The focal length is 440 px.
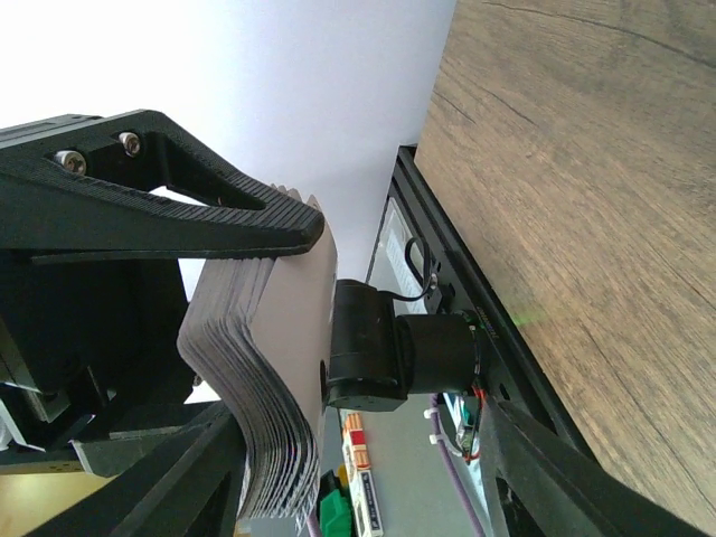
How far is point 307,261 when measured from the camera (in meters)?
0.110

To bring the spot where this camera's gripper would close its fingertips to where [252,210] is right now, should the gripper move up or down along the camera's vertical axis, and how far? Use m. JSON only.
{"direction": "up", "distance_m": 0.049}

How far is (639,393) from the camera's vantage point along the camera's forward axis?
0.694ft

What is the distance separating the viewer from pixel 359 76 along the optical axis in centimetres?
49.7

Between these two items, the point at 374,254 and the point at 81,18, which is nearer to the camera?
the point at 81,18

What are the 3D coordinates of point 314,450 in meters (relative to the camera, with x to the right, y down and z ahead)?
(-0.008, 0.037, 0.089)

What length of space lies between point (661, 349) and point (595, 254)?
0.201ft

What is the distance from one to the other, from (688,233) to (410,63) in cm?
38.9

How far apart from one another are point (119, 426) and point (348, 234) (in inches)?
20.38

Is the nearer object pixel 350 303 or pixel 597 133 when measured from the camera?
pixel 597 133

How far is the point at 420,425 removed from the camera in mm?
473

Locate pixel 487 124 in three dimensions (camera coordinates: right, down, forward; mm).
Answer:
(107, -117, 355)

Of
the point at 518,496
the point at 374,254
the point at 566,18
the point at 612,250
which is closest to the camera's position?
the point at 518,496

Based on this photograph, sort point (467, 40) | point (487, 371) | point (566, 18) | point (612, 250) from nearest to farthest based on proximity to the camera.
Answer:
point (612, 250), point (566, 18), point (487, 371), point (467, 40)

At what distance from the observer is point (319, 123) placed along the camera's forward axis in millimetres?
524

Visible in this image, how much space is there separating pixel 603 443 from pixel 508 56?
10.70 inches

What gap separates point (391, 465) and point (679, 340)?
1.451 feet

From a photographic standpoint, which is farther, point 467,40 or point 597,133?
point 467,40

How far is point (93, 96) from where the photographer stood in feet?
1.503

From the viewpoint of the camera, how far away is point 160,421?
13.8cm

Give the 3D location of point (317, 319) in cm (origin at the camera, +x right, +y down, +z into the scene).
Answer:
(-0.9, 1.2, 10.3)

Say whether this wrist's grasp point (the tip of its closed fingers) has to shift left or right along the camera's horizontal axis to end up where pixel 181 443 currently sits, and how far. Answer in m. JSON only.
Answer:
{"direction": "left", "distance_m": 0.030}

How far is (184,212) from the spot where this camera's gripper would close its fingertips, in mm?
65

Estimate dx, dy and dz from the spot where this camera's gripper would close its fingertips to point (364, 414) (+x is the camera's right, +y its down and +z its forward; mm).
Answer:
(12, 197, 596)

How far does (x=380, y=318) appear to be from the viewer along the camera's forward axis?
1.017 ft

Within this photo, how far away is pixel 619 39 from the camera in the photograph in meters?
0.227

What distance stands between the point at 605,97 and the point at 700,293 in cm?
11.6
